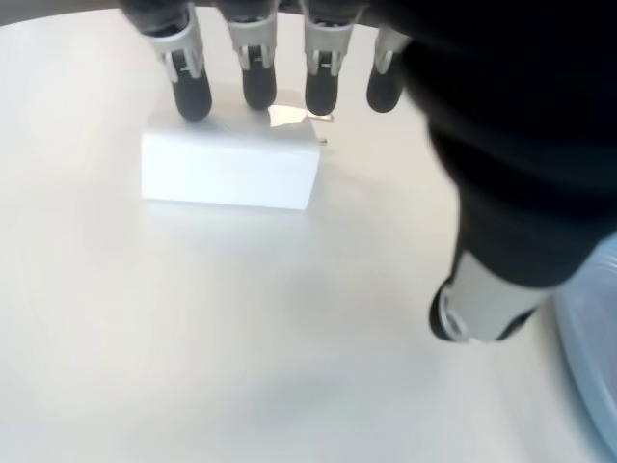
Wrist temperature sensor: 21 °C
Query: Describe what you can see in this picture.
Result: A black and grey robotic hand reaches over a white box-like object on a pale surface, with part of a light blue item at the right edge.
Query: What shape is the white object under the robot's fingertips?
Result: It is a rectangular block shape.
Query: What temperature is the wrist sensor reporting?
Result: The wrist sensor is reporting 21 °C.
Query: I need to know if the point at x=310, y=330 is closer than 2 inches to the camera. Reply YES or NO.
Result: NO
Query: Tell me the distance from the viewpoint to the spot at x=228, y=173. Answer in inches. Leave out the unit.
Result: 5.0
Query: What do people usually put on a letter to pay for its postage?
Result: A postage stamp
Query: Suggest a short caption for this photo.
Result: Robotic hand above a white block
